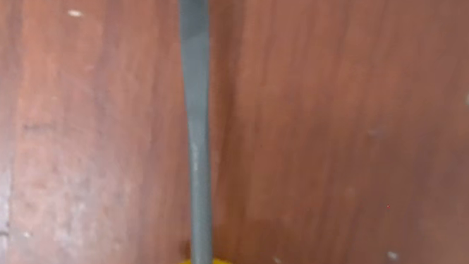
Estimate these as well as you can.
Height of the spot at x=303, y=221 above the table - 0 millimeters
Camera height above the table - 89 millimeters
